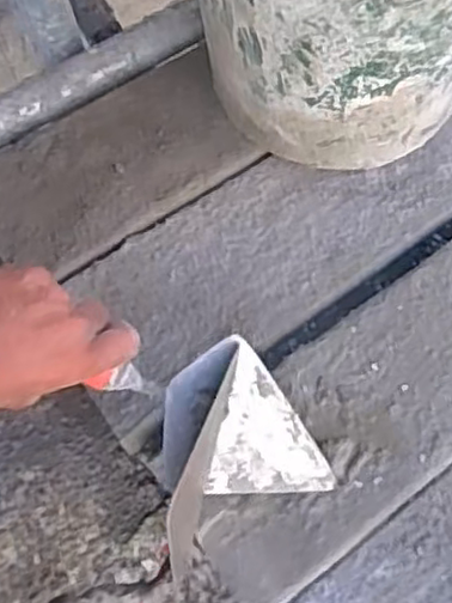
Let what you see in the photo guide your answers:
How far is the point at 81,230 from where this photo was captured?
0.72 meters

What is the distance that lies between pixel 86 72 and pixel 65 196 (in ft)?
0.47

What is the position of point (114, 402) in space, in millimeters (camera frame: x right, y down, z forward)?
(-89, 80, 665)

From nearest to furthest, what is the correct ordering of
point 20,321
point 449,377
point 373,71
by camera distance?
point 20,321 < point 373,71 < point 449,377

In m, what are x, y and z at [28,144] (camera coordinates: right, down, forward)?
(-0.187, -0.151, 0.750)

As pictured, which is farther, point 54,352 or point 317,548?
point 317,548

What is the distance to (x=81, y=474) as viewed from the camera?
0.69 metres

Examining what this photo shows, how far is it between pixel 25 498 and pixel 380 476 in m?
0.29

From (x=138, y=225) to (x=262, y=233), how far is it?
0.371 feet

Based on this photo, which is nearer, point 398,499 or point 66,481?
point 398,499

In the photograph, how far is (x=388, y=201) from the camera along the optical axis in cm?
72.5

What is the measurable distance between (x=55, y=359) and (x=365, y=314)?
0.28 m

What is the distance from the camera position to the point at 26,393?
51.1 centimetres

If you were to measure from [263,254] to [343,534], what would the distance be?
0.805 ft

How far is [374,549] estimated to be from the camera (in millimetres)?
615

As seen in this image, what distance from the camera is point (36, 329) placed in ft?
1.66

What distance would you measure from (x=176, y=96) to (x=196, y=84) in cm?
2.4

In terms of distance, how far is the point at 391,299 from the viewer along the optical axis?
0.68 metres

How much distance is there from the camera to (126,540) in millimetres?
672

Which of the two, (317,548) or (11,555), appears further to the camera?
(11,555)

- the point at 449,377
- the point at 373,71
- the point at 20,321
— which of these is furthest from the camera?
the point at 449,377

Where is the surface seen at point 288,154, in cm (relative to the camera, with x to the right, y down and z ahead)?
(5.9, -13.7, 71.7)

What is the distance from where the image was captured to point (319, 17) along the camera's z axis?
523mm
